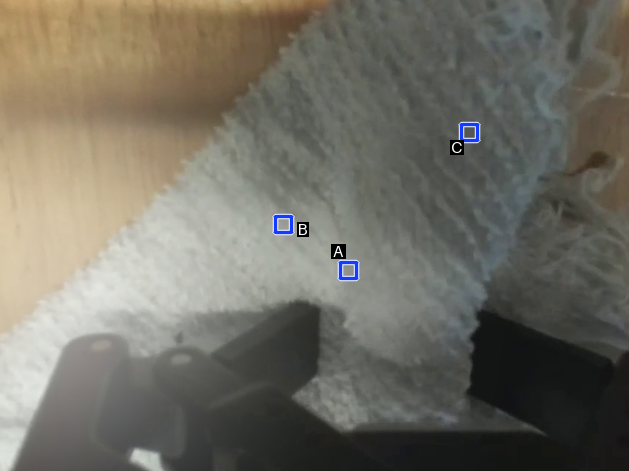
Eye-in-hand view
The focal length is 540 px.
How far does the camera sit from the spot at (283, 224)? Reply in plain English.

Depth: 13.9 centimeters.

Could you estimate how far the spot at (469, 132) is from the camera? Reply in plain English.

About 13.2 centimeters.

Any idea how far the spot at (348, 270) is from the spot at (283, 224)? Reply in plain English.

Best guess: 2.0 centimeters.

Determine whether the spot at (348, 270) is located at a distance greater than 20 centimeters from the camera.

no

